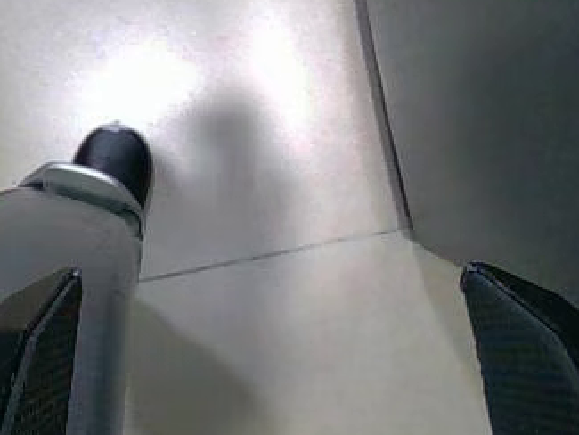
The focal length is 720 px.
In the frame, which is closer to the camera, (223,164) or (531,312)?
(531,312)

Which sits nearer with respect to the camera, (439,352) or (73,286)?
(73,286)

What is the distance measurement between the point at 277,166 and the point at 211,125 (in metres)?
0.068

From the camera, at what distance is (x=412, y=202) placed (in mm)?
637

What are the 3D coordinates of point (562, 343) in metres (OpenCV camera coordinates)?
(0.031, 0.015, 0.089)

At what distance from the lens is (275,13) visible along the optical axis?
613 millimetres

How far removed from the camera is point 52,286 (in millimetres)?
102

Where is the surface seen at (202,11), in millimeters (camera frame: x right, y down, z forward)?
(-75, -175, 604)

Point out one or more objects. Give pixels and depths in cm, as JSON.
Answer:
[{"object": "pale glossy tiled floor", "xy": [161, 40], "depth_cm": 60.2}]

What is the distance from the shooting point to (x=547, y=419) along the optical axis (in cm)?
9.2

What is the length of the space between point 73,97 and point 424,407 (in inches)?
16.55

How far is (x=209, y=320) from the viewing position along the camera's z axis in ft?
2.115

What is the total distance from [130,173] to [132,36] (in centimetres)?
11.8

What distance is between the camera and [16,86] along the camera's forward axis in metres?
0.590

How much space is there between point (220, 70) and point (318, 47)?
0.086 m

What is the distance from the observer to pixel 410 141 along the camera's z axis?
1.914ft

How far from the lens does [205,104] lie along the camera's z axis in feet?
2.023
